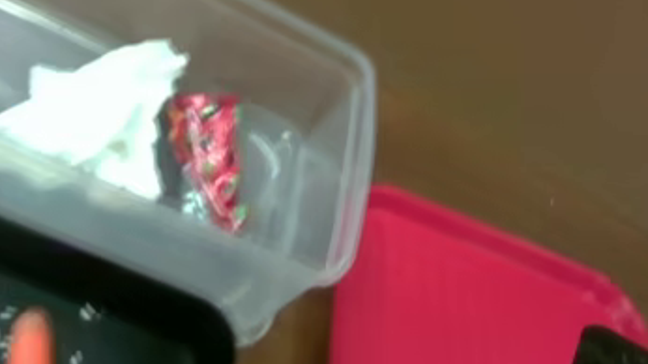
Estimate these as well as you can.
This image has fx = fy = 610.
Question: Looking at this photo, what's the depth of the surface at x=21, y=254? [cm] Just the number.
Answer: 31.2

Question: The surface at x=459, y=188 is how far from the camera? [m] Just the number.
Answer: 0.550

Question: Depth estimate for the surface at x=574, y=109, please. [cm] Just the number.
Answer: 56.9

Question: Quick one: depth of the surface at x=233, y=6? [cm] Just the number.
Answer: 38.5

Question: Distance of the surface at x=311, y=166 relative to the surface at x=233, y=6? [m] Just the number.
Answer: 0.122

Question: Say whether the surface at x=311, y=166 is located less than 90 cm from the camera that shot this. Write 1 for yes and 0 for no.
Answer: 1

